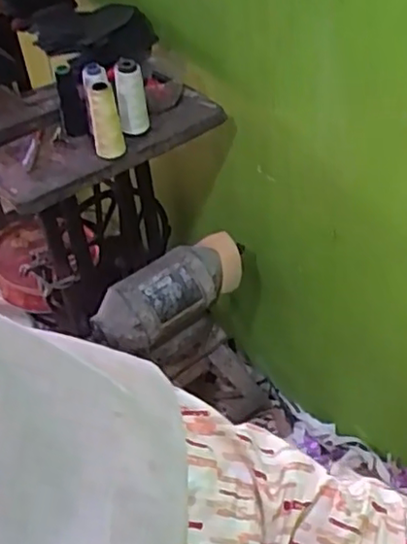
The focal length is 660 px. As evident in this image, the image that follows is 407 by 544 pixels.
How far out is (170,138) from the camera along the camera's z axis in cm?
110.9

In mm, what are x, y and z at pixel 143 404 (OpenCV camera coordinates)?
(-28, 62, 308)

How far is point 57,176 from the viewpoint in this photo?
1023mm

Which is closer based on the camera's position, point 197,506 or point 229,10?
point 197,506

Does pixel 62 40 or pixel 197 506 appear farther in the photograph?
pixel 62 40

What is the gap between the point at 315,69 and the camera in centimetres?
104.1

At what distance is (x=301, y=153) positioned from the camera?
1150 mm

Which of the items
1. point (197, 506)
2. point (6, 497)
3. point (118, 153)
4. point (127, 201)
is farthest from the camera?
point (127, 201)

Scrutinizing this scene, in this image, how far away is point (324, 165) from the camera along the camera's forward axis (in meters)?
1.13

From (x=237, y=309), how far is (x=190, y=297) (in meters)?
0.36

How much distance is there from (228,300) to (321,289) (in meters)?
0.30

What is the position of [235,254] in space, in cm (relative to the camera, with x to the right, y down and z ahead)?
(6.1, -3.4, 125.0)

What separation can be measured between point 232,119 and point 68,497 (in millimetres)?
1024

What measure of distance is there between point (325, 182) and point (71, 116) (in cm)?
44.8

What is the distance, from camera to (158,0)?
122.5cm

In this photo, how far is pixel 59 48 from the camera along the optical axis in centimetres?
128.7

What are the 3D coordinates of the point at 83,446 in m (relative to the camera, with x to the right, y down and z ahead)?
(-0.048, 0.070, 0.265)

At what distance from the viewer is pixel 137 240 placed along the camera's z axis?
1.48m

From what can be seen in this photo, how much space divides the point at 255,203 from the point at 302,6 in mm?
412

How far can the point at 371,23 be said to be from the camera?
914 mm

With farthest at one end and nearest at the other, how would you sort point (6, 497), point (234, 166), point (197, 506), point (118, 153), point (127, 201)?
point (127, 201), point (234, 166), point (118, 153), point (197, 506), point (6, 497)

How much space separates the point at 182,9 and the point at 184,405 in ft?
3.25

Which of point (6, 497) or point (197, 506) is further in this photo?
point (197, 506)
